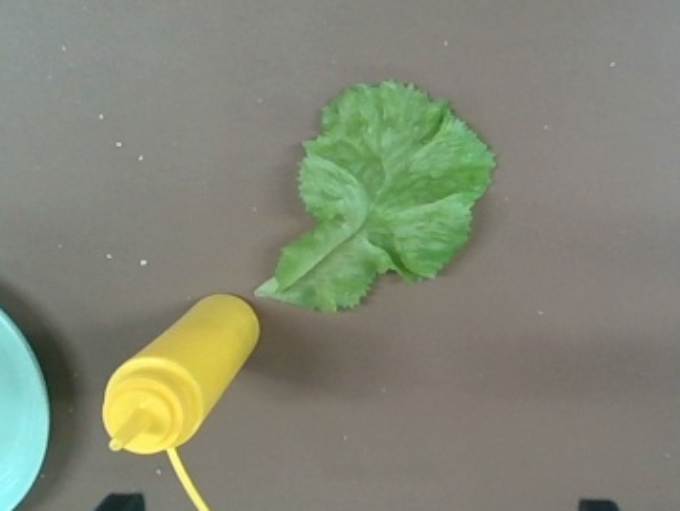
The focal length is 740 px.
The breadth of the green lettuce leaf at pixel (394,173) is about 106 mm.
